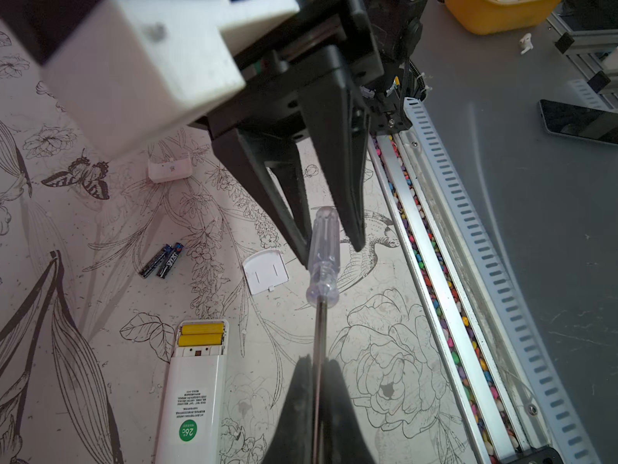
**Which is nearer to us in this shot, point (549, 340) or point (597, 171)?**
point (549, 340)

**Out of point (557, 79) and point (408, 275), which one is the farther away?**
point (557, 79)

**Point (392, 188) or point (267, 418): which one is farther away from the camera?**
point (392, 188)

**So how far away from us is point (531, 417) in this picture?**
about 28.1 centimeters

